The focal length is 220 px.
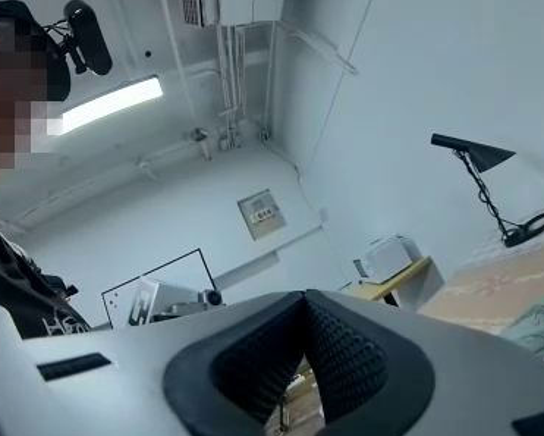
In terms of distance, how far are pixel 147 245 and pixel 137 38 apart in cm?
211.4

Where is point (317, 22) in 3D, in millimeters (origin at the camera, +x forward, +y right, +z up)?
(1207, 291, 1405)

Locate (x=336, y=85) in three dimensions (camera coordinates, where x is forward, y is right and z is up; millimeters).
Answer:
(1386, 456, 960)

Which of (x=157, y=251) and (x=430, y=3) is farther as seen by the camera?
(x=157, y=251)

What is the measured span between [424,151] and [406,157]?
0.142 metres

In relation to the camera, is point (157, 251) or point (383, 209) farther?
point (157, 251)

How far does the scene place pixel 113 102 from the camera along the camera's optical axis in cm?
142.2

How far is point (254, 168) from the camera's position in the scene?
9.449 feet

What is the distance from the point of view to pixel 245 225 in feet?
8.728

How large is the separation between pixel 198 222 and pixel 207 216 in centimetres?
12.3

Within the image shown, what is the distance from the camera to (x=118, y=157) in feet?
7.856

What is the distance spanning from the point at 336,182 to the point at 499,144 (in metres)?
1.491

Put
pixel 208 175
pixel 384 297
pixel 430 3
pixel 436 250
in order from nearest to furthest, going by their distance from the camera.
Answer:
pixel 430 3
pixel 436 250
pixel 384 297
pixel 208 175

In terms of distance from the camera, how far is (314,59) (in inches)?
56.76

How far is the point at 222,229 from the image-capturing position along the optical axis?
262.5cm

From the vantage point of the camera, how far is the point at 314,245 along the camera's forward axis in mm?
2649

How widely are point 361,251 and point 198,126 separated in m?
2.209

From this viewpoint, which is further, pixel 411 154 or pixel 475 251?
pixel 411 154

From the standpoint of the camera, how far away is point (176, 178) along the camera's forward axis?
2.762 metres

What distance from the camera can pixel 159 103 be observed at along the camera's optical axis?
2061 mm

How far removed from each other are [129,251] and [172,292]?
2721mm

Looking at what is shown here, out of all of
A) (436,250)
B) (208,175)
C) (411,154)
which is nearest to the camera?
(411,154)

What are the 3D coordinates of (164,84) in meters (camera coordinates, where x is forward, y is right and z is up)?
(1.890, -1.111, 1.274)
